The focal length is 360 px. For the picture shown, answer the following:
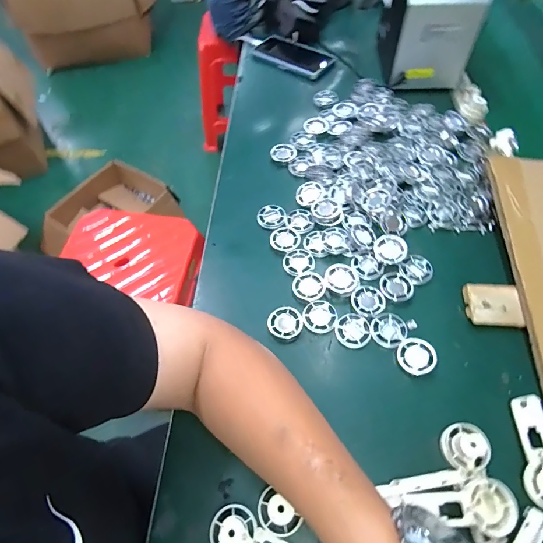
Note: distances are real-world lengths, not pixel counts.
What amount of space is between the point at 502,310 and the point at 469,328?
41mm

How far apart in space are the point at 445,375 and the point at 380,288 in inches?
4.63

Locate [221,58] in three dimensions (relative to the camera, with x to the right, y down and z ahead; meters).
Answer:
(-0.189, -0.809, 1.373)

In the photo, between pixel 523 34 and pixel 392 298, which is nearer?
pixel 392 298

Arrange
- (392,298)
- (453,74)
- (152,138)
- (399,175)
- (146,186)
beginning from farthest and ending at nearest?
(152,138)
(146,186)
(453,74)
(399,175)
(392,298)

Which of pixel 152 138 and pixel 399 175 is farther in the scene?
pixel 152 138

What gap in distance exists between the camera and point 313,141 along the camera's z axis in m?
0.591

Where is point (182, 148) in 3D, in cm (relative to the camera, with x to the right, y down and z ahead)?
(-41.7, -57.2, 168.6)

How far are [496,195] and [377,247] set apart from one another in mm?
180

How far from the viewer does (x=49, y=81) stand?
1872 mm

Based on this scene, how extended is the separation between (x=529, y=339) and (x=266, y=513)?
0.328 meters

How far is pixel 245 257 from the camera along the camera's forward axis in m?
0.479

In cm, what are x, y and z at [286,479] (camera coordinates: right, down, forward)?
(1.0, 13.9, 24.2)

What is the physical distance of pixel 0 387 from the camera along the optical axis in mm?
184

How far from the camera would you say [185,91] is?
1795mm

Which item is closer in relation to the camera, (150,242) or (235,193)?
(235,193)

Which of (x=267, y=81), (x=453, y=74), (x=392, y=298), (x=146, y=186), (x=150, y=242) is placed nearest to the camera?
(x=392, y=298)

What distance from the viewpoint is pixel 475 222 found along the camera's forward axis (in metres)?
0.489

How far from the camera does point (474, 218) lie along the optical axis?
0.490 m

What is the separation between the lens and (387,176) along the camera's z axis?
1.713 ft

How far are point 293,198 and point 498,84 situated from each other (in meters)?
0.734

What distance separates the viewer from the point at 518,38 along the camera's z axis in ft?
2.785

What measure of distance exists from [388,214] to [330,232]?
83 mm
